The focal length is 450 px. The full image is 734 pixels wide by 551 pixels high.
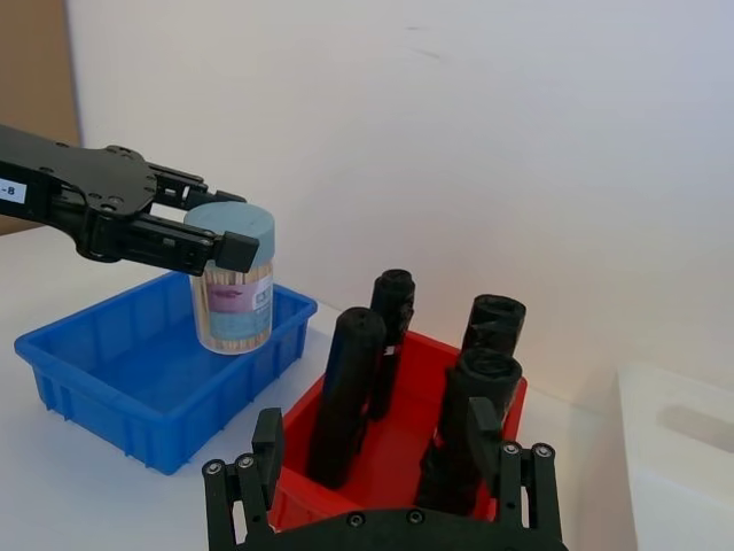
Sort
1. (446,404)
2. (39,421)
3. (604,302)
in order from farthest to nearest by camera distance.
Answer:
(604,302) → (39,421) → (446,404)

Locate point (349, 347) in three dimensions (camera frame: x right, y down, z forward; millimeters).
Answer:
(-11, 51, 325)

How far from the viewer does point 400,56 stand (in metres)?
0.508

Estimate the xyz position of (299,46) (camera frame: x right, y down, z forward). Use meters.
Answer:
(-0.080, -0.283, 0.554)

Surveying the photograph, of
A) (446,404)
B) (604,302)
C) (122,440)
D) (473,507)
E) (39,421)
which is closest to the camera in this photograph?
(446,404)

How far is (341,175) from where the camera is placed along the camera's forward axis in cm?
59.0

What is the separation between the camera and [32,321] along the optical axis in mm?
529

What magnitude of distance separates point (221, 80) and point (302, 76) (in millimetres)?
131

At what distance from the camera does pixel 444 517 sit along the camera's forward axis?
115 millimetres

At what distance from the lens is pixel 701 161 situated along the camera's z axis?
0.419 metres

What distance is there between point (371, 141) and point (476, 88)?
0.139 m

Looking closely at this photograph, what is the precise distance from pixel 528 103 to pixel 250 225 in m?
0.351

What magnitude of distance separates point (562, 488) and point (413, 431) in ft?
0.500

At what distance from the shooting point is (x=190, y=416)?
1.213 feet

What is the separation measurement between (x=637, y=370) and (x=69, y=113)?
0.896 m

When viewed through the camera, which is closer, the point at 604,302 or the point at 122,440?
the point at 122,440

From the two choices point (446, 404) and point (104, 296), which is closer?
point (446, 404)

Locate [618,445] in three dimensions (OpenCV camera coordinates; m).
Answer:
(0.197, 0.132, 0.348)

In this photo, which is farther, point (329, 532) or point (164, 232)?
point (164, 232)

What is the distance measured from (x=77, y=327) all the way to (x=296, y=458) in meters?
0.250

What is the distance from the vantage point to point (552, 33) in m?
0.438

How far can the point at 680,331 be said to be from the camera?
0.475 m

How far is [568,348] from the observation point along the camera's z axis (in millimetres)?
536
